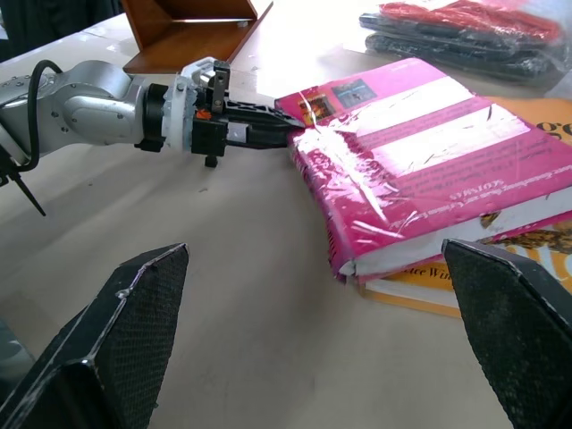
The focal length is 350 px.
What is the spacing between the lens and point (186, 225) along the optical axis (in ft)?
0.954

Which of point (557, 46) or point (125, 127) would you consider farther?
point (557, 46)

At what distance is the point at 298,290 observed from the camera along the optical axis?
0.766ft

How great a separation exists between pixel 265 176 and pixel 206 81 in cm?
9.5

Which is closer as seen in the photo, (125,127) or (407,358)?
(407,358)

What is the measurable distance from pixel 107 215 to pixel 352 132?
0.733 feet

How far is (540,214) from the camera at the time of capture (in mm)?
207

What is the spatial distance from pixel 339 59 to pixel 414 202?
316 mm

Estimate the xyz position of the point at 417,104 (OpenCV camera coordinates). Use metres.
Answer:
(0.111, -0.092, 0.290)

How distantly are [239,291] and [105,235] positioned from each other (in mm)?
137

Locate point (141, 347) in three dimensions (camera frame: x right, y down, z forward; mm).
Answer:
(-28, 26, 70)

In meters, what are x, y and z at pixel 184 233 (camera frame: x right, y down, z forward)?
(-0.079, 0.014, 0.285)

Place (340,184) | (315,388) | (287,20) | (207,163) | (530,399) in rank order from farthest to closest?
1. (287,20)
2. (207,163)
3. (340,184)
4. (315,388)
5. (530,399)

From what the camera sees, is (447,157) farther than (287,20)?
No

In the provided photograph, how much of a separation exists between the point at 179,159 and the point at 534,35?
38.0cm

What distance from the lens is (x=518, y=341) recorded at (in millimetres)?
69

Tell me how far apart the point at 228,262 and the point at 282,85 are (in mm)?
261

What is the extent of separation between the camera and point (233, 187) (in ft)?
1.036

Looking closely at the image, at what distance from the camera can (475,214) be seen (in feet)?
0.652

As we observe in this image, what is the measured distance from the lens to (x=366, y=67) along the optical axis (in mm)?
439

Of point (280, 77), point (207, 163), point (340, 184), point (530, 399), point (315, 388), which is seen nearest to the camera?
point (530, 399)

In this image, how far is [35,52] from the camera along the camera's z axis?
0.618 meters

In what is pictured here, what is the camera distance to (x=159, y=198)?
318mm
